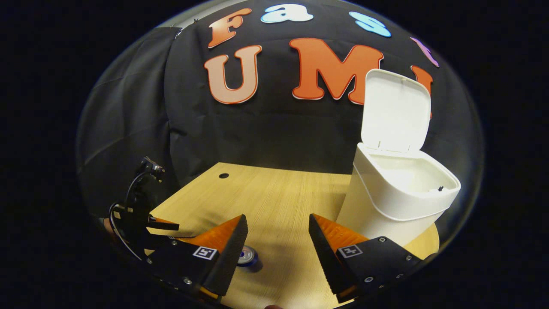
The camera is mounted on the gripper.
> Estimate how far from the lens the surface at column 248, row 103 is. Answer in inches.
20.6
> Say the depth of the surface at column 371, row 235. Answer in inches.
5.2
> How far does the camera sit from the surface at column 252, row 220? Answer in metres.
0.381
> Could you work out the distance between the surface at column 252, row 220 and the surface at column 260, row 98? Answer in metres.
0.502
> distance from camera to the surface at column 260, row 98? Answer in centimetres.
49.5
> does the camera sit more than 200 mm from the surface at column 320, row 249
No.
